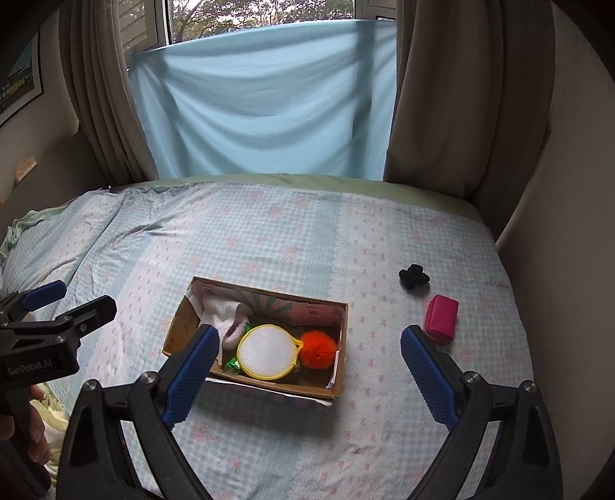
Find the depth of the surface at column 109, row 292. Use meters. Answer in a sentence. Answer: The distance from the camera to the surface at column 109, row 292 is 0.545 m.
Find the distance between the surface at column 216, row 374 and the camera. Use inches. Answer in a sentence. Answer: The surface at column 216, row 374 appears at a camera distance of 13.0 in.
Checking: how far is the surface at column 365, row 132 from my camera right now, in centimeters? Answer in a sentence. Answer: Seen from the camera, the surface at column 365, row 132 lies at a depth of 87.3 cm.
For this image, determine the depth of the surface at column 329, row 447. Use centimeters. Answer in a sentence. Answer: Measured from the camera, the surface at column 329, row 447 is 32.7 cm away.
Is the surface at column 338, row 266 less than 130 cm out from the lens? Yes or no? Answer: yes
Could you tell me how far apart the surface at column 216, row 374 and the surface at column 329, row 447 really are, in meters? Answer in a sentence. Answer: From the surface at column 216, row 374 to the surface at column 329, row 447 it is 0.238 m.
